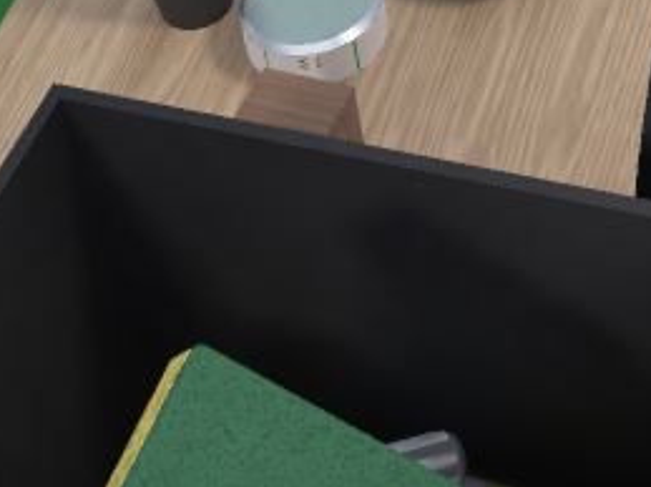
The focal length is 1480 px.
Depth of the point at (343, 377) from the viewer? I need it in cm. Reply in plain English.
The distance from the camera to the point at (343, 377) is 67.9 centimeters.
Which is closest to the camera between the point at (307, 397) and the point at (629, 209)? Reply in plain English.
Looking at the point at (307, 397) and the point at (629, 209), what sits nearer the lens is the point at (629, 209).
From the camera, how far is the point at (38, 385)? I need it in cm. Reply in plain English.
From the viewpoint of this photo, the point at (38, 385) is 61.7 centimeters away.
